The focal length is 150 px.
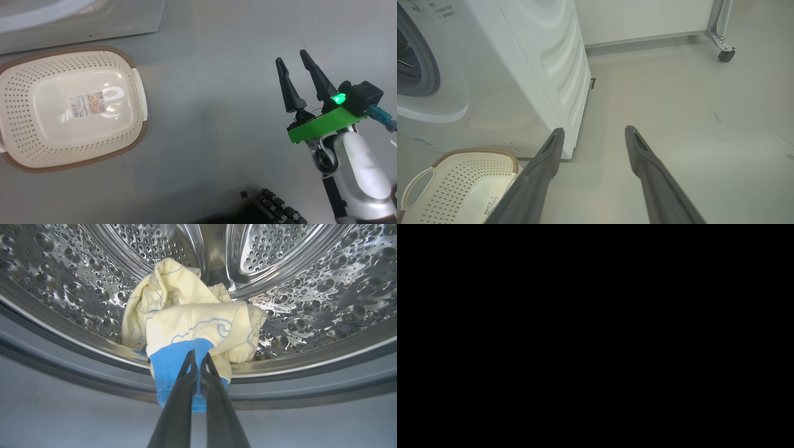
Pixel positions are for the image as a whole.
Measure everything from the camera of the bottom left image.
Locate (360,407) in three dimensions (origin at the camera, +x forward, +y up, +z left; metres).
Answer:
(0.101, -0.054, -0.115)

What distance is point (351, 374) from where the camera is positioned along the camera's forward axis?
0.114m

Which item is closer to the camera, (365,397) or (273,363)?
(365,397)

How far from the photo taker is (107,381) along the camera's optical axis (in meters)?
0.126

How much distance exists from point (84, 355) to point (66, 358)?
0.013 meters

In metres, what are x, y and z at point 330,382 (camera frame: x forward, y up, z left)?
(0.120, -0.042, -0.107)

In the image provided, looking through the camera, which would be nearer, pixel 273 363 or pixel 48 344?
pixel 48 344

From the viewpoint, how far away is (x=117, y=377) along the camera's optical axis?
13.1 cm

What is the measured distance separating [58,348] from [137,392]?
69 millimetres

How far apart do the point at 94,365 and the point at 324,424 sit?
0.185 metres

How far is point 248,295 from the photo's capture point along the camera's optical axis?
0.393 metres

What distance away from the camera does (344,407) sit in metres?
0.107

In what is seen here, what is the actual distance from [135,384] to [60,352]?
61mm

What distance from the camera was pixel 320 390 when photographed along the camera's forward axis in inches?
4.79

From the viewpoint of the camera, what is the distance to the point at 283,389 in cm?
13.5

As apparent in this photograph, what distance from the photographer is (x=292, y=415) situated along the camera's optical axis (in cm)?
12.1

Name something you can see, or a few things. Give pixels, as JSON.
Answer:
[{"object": "clothes", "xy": [189, 320]}]
